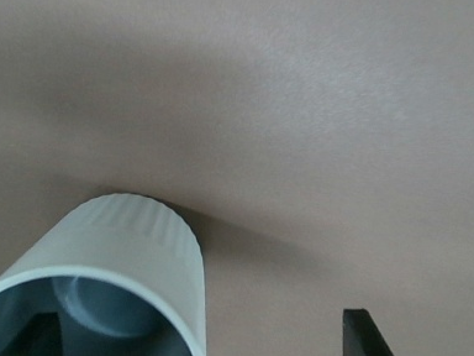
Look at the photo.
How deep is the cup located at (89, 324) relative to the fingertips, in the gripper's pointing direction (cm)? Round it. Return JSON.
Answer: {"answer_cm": 6}
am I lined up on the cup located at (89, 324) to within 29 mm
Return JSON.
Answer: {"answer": false}
